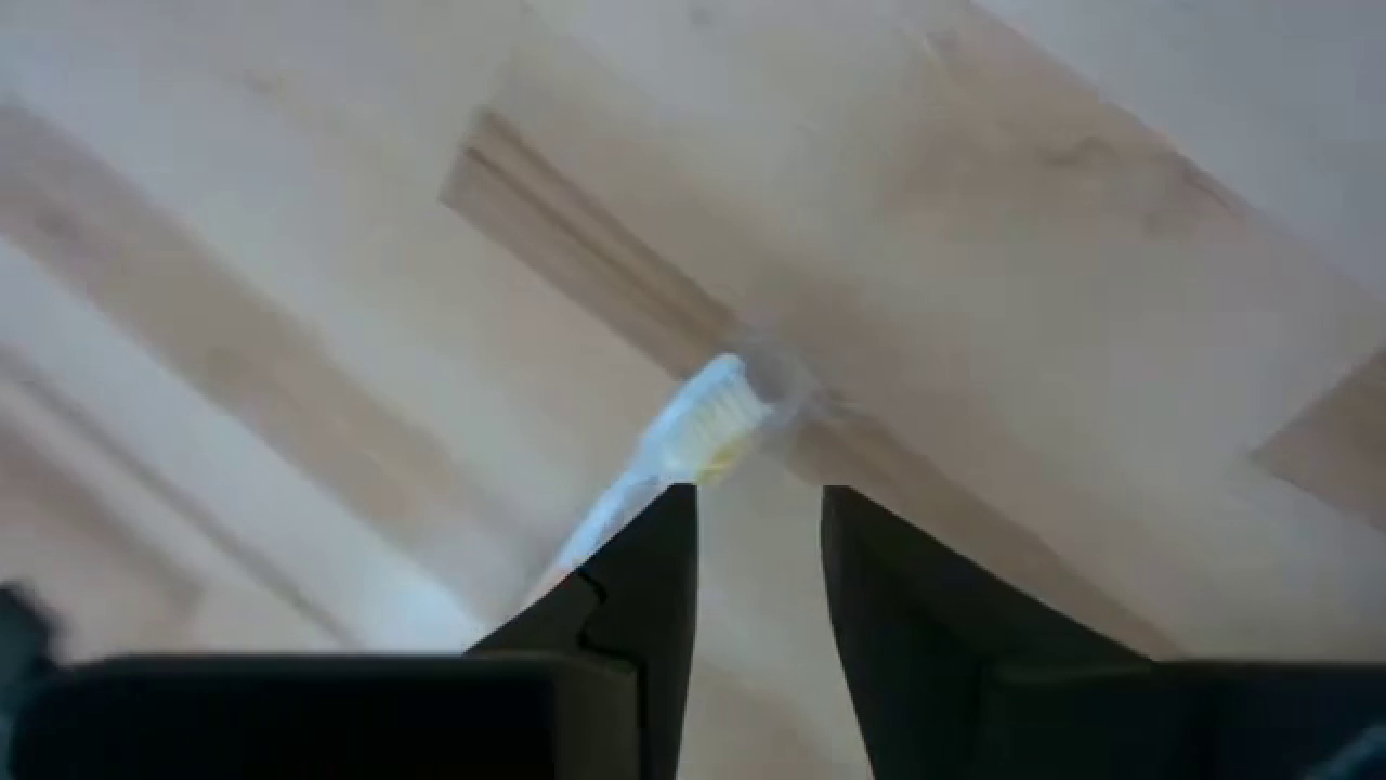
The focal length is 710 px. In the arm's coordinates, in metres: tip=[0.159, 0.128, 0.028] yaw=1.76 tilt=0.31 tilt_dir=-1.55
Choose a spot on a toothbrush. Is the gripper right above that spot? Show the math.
Toothbrush: pixel (704, 432)
Where the gripper would land: (806, 422)
Gap right in the picture ≈ -0.021 m
Gap up in the picture ≈ -0.003 m
Picture right, in the arm's axes = (cos(yaw), sin(yaw)) = (cos(1.76), sin(1.76)) = (-0.188, 0.982)
Picture up, in the arm's axes = (-sin(yaw), cos(yaw)) = (-0.982, -0.188)
Move = gap right × picture right + gap up × picture up = -0.021 × (-0.188, 0.982) + (-0.003) × (-0.982, -0.188) = (0.007, -0.020) m
Goal = tip + move = (0.159, 0.128) + (0.007, -0.020) = (0.166, 0.108) m
Length of the move = √(0.007² + (-0.020)²) = 0.021 m
Lined up (within 0.02 m)? 0.021 ≥ 0.02, so no
